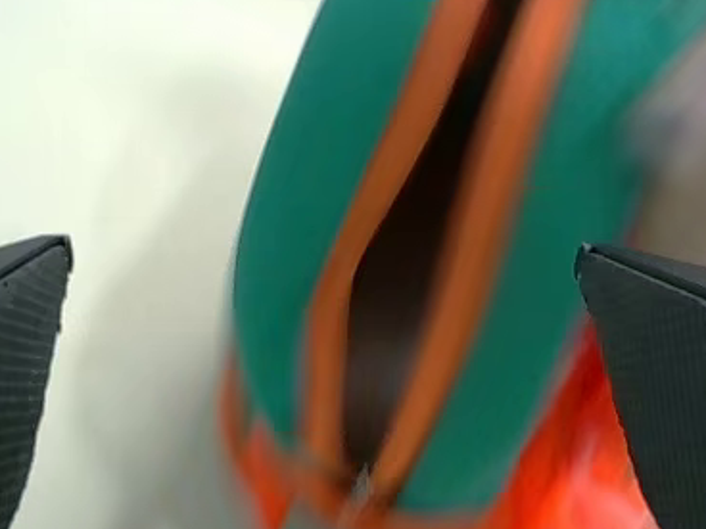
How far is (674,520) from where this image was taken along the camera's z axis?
3.32 inches

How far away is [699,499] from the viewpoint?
0.080 m

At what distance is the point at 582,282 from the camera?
109 millimetres

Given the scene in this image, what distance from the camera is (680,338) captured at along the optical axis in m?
0.084

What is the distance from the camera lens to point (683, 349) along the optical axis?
0.083 meters

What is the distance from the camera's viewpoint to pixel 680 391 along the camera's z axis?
0.274ft

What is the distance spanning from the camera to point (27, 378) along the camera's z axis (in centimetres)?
8.4
